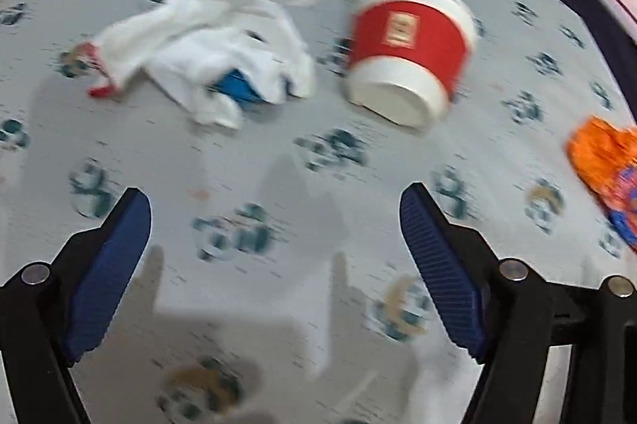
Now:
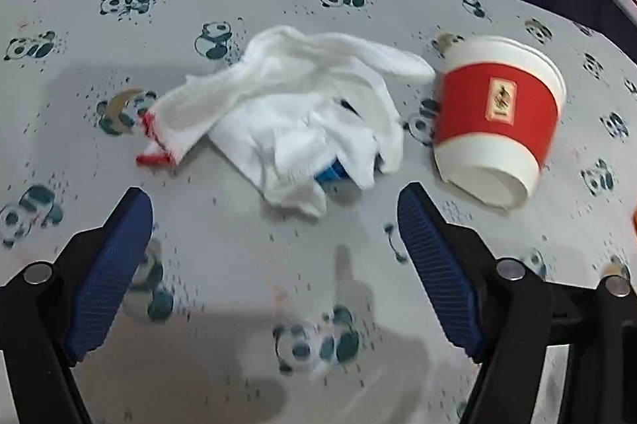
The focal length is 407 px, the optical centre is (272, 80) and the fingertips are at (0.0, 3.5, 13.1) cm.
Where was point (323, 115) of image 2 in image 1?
[233, 43]
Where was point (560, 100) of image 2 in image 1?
[470, 34]
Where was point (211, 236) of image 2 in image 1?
[146, 148]
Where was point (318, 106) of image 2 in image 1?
[231, 36]
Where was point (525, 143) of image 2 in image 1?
[428, 66]
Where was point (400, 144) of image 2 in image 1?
[309, 71]
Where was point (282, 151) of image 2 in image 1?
[200, 74]
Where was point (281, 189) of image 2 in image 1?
[205, 109]
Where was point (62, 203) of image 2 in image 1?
[28, 131]
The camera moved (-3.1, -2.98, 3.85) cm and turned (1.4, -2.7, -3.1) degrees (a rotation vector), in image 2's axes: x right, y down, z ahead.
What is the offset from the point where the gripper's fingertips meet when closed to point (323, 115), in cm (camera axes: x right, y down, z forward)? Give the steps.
Match in image 1: (233, 43)
Lens distortion: small
Corrected for the turn = (233, 43) rotated by (-1.4, 2.7, 3.1) degrees = (254, 52)
Disparity in x = 254 - 323 = -69 px
Pixels from centre = 254 - 272 = -18 px
Depth = (focal length * move right - pixels from centre * move ahead) / disparity = (407 * (-3.1) - (-18) * 3.85) / (-69) = (-1261.7 - (-69.3)) / (-69) = -1192.4 / (-69) = 17.3 cm
Right of the camera = (x - centre x) * depth / focal length = (323 - 272) * 17.3 / 407 = 2.2 cm
Down from the camera = (y - centre y) * depth / focal length = (115 - 80) * 17.3 / 407 = 1.5 cm
From the fingertips = (right, down, depth) - fingertips = (2.2, 1.5, 17.3) - (0.0, 3.5, 13.1) = (2.2, -2.0, 4.2) cm
Between the fingers? no
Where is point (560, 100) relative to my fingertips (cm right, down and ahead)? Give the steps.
Match in image 1: (470, 34)
Lens distortion: too large to triangulate
Estimated depth ~ 20.1 cm
Right of the camera ~ 17.4 cm
Down from the camera ~ 1.2 cm
From the fingertips = (right, down, depth) - fingertips = (17.4, 1.2, 20.1) - (0.0, 3.5, 13.1) = (17.4, -2.3, 7.0) cm
Between the fingers? no
